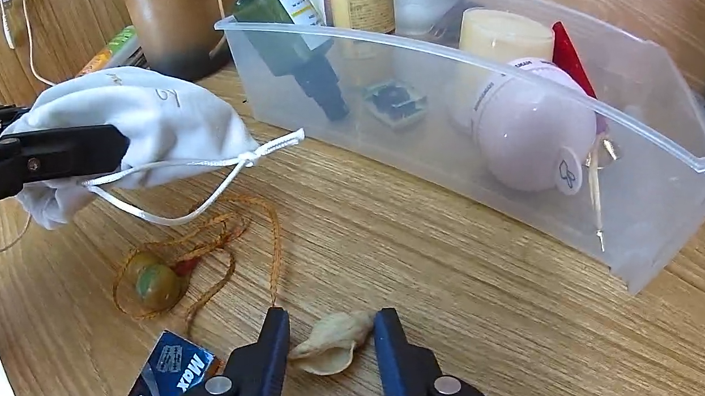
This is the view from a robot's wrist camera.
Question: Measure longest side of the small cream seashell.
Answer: about 1.2 inches

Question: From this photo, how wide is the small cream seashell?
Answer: about 0.7 inches

